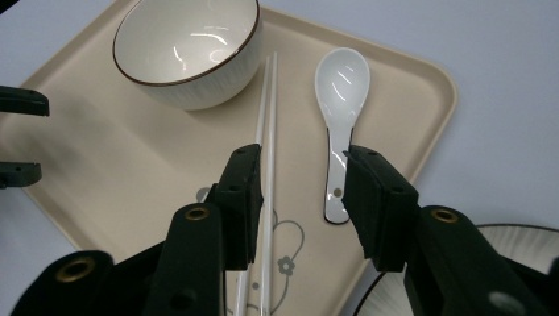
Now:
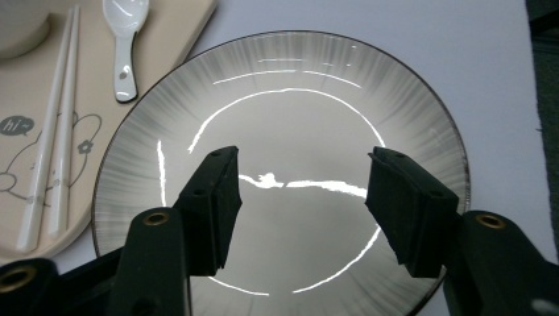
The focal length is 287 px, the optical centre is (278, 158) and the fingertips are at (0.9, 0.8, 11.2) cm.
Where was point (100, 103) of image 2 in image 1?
[302, 212]
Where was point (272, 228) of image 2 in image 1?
out of view
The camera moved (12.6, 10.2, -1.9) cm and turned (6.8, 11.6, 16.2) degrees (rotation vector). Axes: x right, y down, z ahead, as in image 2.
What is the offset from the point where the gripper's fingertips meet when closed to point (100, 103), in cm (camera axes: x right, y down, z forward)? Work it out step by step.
In image 1: (302, 212)
Lens distortion: small
With the camera's turn undone = (302, 212) rotated by (-6.8, -11.6, -16.2) degrees = (264, 247)
Disparity in x = 264 - 100 = 164 px
Pixels from centre = 264 - 278 = -14 px
Depth = (focal length * move right - pixels from centre * move ahead) / disparity = (287 * 12.6 - (-14) * (-1.9)) / 164 = (3616.2 - 26.6) / 164 = 3589.6 / 164 = 21.9 cm
Right of the camera ~ -13.7 cm
Down from the camera ~ -4.3 cm
From the fingertips = (right, down, depth) - fingertips = (-13.7, -4.3, 21.9) - (0.9, 0.8, 11.2) = (-14.6, -5.1, 10.7) cm
Between the fingers? no
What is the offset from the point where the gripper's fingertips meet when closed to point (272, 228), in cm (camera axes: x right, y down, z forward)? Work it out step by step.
In image 1: out of view, so can't triangulate
Depth ~ 15.5 cm
Right of the camera = (x - centre x) * depth / focal length = (272 - 278) * 15.5 / 287 = -0.3 cm
Down from the camera = (y - centre y) * depth / focal length = (228 - 158) * 15.5 / 287 = 3.8 cm
From the fingertips = (right, down, depth) - fingertips = (-0.3, 3.8, 15.5) - (0.9, 0.8, 11.2) = (-1.2, 3.0, 4.3) cm
Between the fingers? no
